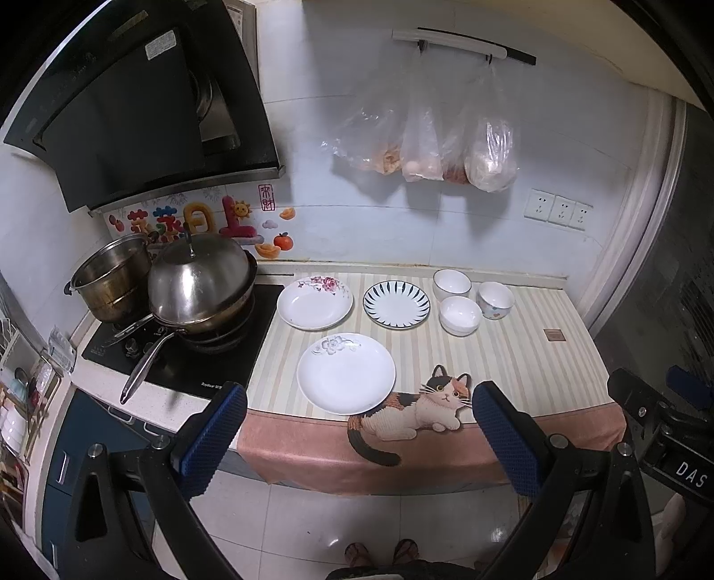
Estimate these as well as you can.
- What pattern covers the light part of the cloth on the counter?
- It has thin stripes in cream and beige tones.
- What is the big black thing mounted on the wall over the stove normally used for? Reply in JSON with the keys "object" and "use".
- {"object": "range hood", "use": "drawing away smoke, steam and cooking smells"}
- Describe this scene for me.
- This is a small home kitchen seen from above, with metal cookware on a stove at the left and a cloth-covered counter beside it. Three plates and three small bowls are set out on the counter, and plastic bags hang from a rail on the tiled wall. Someone's feet are visible on the tiled floor at the bottom.
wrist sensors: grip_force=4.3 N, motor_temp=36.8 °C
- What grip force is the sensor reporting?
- 4.3 N
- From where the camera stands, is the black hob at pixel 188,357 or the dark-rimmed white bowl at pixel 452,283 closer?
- The black hob.
